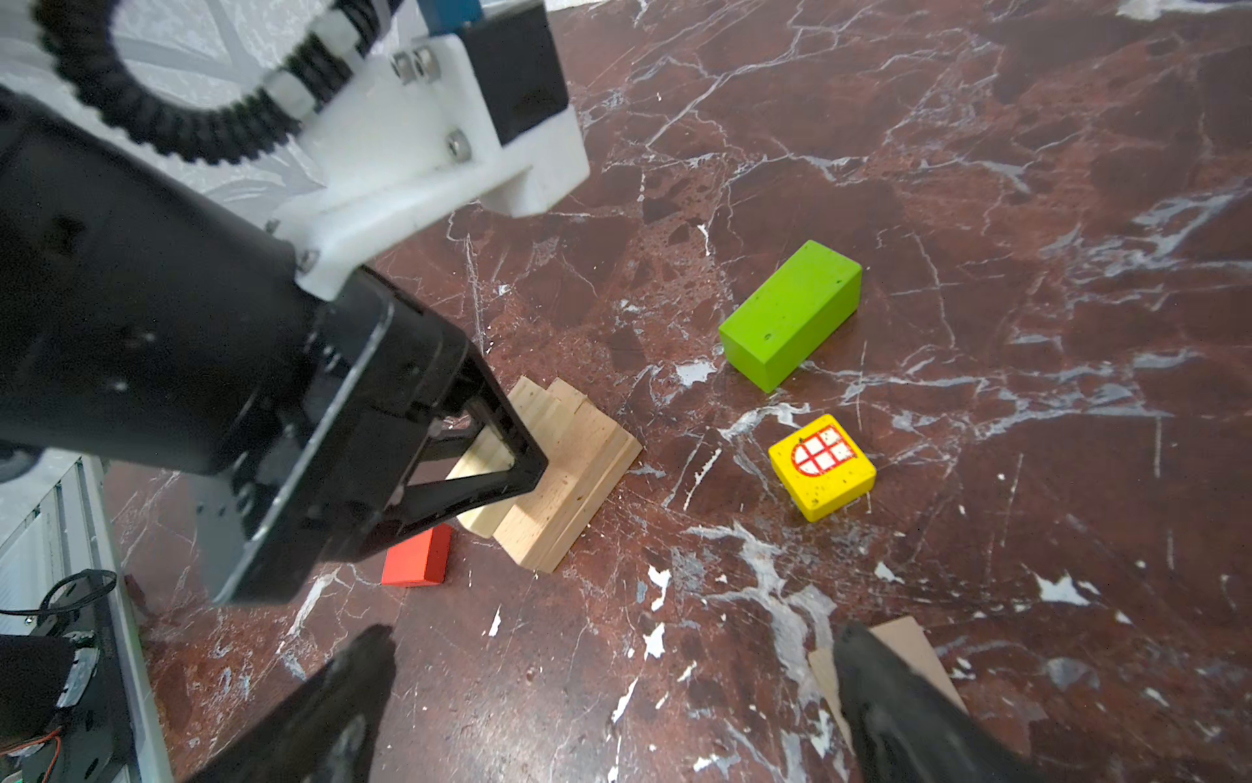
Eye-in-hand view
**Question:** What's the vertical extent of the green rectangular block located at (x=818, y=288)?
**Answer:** 2.8 centimeters

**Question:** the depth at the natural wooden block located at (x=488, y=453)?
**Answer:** 18.8 centimeters

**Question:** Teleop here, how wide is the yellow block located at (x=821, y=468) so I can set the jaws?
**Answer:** 3.1 centimeters

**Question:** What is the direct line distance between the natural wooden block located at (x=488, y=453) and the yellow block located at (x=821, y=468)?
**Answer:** 13.7 centimeters

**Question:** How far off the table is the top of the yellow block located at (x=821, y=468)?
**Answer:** 2.0 centimeters

